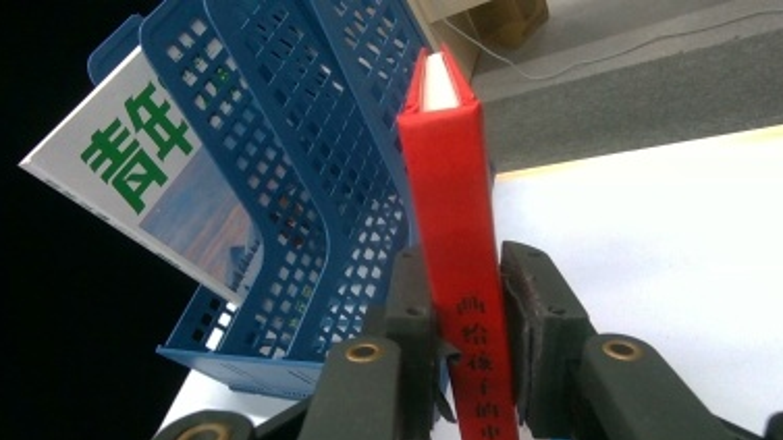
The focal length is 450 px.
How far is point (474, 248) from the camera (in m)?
0.077
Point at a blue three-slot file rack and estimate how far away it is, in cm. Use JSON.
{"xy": [285, 73], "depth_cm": 34.7}
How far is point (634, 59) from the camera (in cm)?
149.4
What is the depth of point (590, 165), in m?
0.416
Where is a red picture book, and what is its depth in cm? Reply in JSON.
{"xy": [441, 117], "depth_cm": 6.7}
